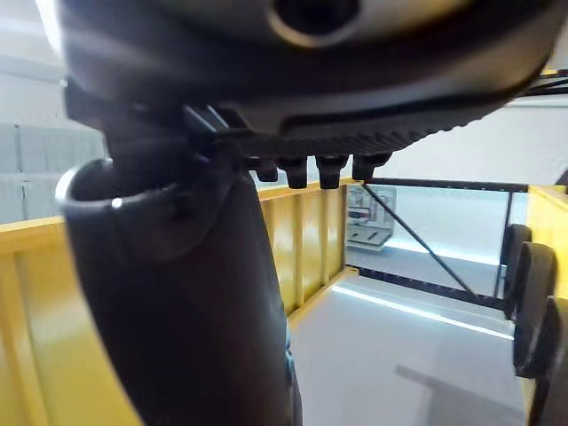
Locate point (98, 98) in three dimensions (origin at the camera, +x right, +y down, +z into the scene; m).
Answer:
(-0.035, -0.022, 0.049)

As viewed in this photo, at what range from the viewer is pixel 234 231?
0.276ft

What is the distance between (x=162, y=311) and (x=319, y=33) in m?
0.08

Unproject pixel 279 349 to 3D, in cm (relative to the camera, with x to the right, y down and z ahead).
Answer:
(-0.4, 4.9, 10.0)

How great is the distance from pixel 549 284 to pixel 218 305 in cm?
63.8

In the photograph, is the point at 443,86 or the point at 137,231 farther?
the point at 137,231

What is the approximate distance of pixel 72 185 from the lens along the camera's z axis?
9.4 centimetres

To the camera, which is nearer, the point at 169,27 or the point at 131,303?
the point at 169,27

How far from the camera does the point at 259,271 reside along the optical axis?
0.09m

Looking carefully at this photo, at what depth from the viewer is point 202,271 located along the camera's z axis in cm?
7.7

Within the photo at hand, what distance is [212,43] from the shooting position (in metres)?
0.04

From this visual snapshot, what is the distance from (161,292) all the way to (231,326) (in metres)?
0.02

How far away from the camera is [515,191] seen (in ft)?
3.04

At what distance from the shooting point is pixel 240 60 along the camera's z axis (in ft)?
0.14

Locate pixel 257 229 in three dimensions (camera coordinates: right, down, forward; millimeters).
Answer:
(-11, 4, 94)

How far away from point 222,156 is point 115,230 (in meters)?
0.03

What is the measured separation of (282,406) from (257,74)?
110 millimetres

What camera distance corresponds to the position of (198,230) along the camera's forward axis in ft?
0.24

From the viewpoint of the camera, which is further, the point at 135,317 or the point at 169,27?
the point at 135,317

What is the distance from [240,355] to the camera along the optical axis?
8.6 centimetres

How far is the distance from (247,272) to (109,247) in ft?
0.13
